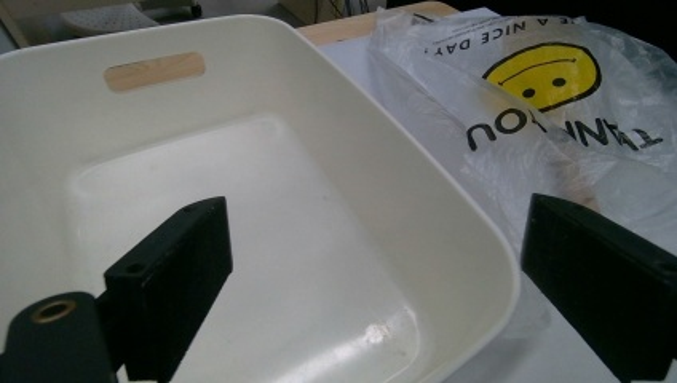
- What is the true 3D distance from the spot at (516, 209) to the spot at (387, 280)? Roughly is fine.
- around 0.13 meters
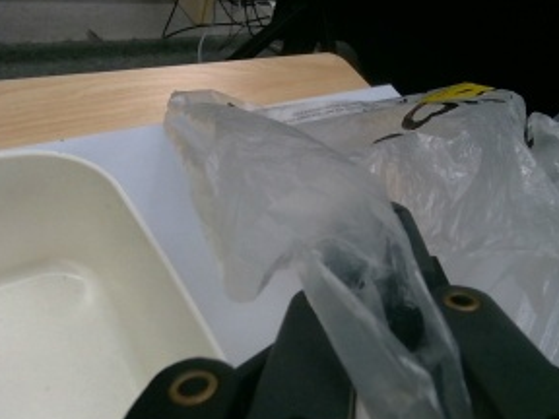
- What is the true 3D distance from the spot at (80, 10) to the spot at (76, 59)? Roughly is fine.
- around 0.26 meters
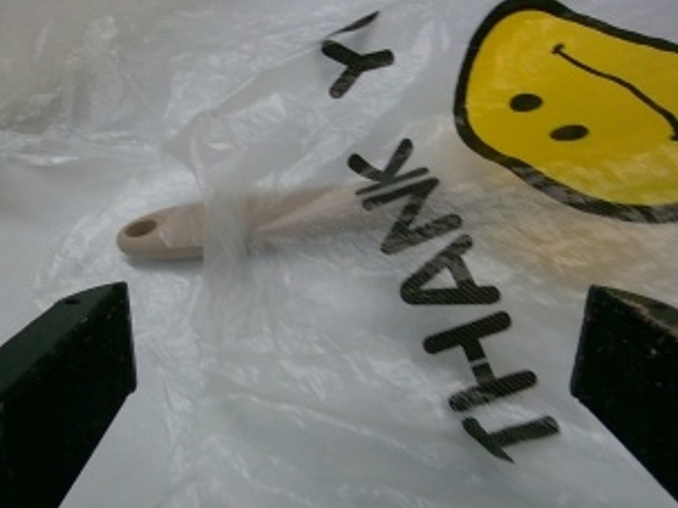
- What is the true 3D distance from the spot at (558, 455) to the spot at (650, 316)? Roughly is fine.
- around 0.08 meters
